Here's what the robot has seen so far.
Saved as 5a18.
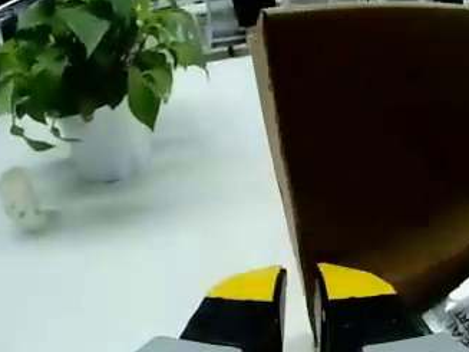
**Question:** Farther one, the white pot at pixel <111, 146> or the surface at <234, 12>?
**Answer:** The surface at <234, 12>

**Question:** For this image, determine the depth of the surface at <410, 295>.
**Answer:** 17.6 cm

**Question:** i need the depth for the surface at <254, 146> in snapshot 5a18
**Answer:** 48.5 cm

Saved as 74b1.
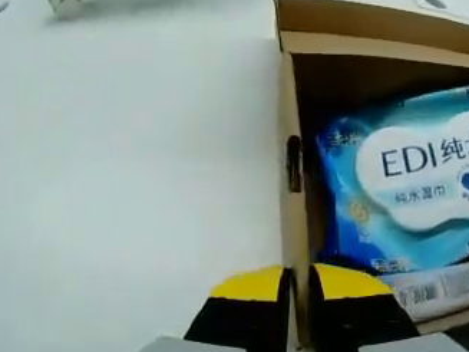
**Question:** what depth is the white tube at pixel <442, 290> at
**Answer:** 13.1 cm

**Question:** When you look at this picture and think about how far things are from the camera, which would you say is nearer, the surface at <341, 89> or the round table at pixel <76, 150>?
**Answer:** The surface at <341, 89>

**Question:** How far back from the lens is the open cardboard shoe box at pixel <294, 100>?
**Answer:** 14.3 cm

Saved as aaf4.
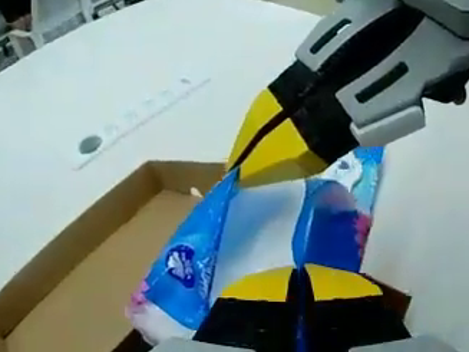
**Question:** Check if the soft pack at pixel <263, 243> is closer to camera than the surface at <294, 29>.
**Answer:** Yes

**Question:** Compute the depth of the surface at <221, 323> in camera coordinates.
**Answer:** 7.6 cm

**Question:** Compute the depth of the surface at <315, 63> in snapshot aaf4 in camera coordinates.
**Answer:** 13.5 cm

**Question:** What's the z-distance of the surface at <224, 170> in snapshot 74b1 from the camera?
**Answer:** 23.6 cm

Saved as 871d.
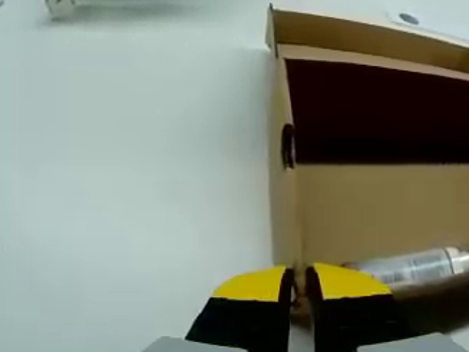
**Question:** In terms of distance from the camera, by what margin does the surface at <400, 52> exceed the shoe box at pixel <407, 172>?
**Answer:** 8.7 cm

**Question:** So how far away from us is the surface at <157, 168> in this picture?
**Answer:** 25.2 cm

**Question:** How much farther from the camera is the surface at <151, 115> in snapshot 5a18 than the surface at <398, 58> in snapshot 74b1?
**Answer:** 18.0 cm

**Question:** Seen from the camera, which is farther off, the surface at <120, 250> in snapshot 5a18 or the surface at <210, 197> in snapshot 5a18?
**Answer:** The surface at <210, 197> in snapshot 5a18

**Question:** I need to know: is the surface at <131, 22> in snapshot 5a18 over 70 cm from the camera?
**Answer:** No

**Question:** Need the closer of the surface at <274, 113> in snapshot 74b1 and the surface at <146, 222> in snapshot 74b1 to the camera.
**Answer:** The surface at <146, 222> in snapshot 74b1

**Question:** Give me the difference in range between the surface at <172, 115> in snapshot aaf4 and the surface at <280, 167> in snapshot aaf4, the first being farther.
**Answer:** 34.4 cm

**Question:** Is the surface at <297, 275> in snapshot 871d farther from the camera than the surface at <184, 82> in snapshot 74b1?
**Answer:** No

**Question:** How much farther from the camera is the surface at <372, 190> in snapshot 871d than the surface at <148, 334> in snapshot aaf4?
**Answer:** 9.5 cm

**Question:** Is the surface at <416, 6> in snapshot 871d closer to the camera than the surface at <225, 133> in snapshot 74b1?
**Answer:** No

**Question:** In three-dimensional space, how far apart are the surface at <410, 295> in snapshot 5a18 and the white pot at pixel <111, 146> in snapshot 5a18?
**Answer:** 41.3 cm

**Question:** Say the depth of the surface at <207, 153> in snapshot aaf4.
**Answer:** 42.1 cm

